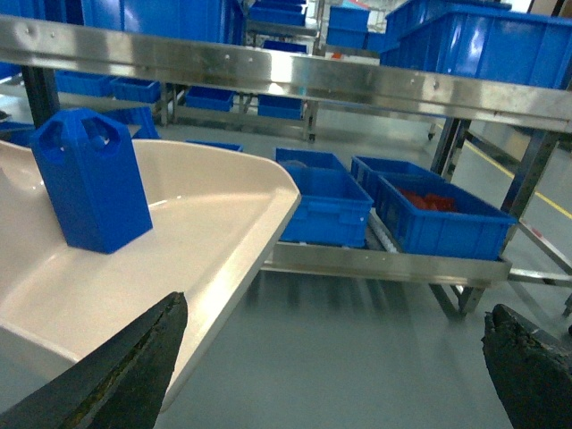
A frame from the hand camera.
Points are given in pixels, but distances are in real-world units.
### How far does pixel (200, 340) sit from pixel (65, 124)? Use a full sentence.
The distance separating pixel (65, 124) and pixel (200, 340) is roughly 160 mm.

### How far does pixel (108, 226) sit from pixel (212, 332)? Use a full sentence.
The distance separating pixel (212, 332) and pixel (108, 226) is roughly 121 mm.

### How far does pixel (190, 277) sit from pixel (103, 357)? Use a full sentence.
The distance separating pixel (103, 357) and pixel (190, 277) is roughly 177 mm.

### Has pixel (65, 124) got more than 100 mm of space between it and the camera? Yes or no?
Yes.

### Find the depth of pixel (108, 226). Use a full sentence.
The distance between the camera and pixel (108, 226) comes out to 254 mm.

